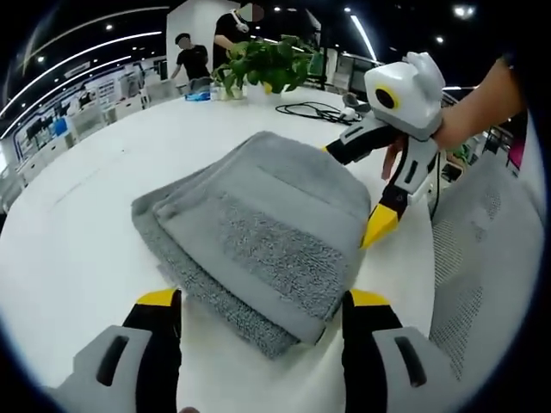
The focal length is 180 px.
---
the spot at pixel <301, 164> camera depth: 17.4 cm
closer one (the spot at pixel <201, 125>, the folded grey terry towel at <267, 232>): the folded grey terry towel at <267, 232>
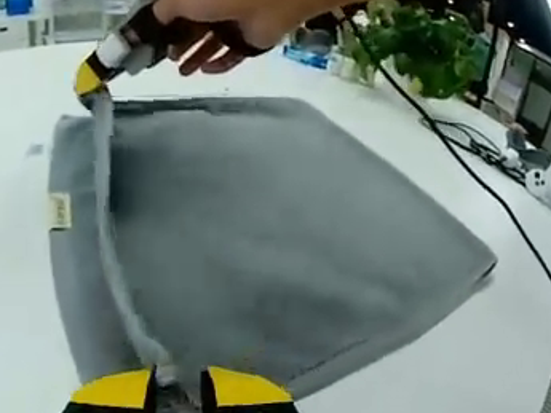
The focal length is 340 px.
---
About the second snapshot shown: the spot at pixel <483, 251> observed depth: 30.3 cm
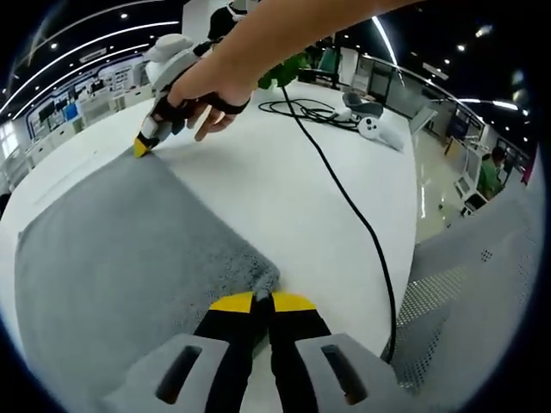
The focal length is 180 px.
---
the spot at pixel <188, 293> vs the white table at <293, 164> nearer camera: the spot at pixel <188, 293>
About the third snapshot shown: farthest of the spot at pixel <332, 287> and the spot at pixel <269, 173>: the spot at pixel <269, 173>
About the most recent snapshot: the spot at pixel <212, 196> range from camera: 19.7 cm
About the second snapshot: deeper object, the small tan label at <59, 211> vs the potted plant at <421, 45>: the potted plant
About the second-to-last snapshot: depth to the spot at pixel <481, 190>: 48.1 cm
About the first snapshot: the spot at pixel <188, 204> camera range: 14.0 cm
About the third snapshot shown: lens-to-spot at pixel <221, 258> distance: 13.6 cm
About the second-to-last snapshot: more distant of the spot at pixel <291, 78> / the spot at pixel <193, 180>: the spot at pixel <291, 78>
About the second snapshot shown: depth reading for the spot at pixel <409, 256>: 26.7 cm
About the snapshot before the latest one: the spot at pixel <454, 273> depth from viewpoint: 26.3 cm
